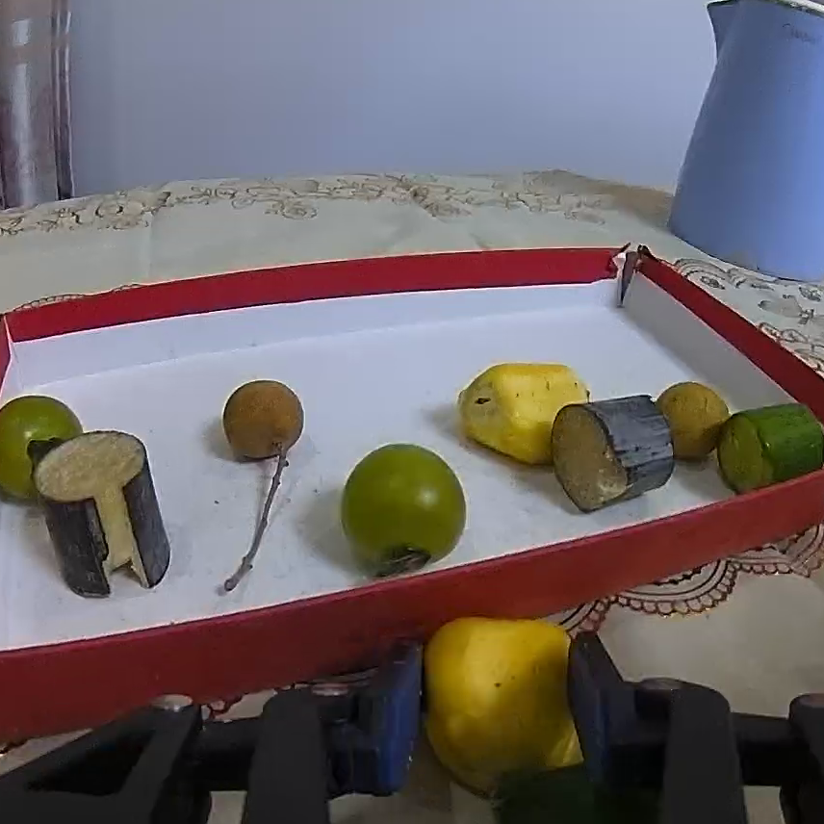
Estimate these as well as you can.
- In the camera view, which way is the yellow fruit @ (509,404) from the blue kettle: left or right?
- left
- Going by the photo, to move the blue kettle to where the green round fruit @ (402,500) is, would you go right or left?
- left
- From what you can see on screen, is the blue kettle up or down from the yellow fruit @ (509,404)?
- up
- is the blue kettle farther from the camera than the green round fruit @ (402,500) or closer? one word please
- farther
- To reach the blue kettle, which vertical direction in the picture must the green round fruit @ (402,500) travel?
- up
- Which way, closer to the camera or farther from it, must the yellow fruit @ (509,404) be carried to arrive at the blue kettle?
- farther
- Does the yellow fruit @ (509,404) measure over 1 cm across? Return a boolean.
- true
